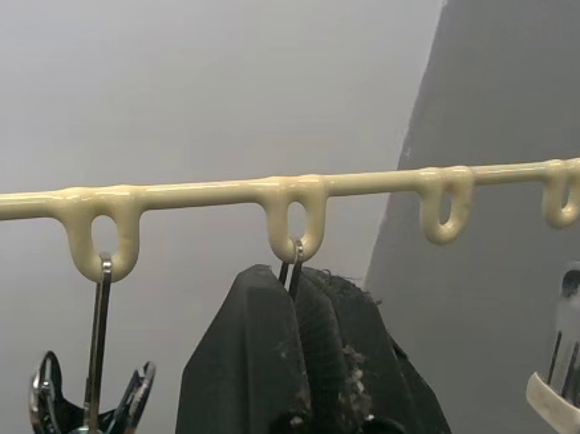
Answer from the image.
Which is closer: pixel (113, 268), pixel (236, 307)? Pixel (236, 307).
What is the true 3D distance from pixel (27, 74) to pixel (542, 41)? Approximately 51.9 cm.
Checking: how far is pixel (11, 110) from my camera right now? Approximately 50.4 cm.
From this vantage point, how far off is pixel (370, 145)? Approximately 71.2 cm.
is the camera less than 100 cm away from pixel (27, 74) Yes.
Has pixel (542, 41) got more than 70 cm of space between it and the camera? No.
